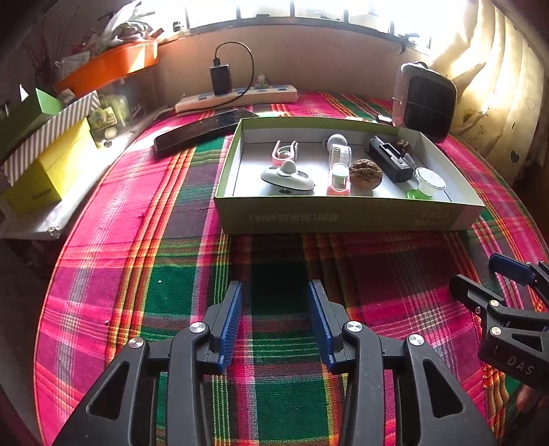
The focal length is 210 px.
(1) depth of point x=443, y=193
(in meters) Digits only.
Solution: 0.183
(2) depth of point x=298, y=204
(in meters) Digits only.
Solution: 0.131
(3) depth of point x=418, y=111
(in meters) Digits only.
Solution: 0.240
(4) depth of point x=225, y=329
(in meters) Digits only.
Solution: 0.080
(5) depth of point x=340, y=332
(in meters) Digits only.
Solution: 0.073
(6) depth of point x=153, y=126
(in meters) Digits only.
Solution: 0.348
